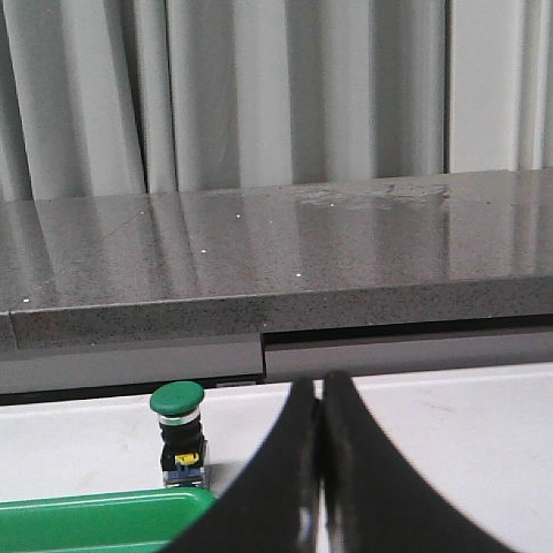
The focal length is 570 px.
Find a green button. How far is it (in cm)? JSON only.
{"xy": [176, 398], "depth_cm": 40.1}
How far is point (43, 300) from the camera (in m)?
0.551
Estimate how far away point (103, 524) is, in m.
0.375
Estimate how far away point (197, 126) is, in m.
1.091
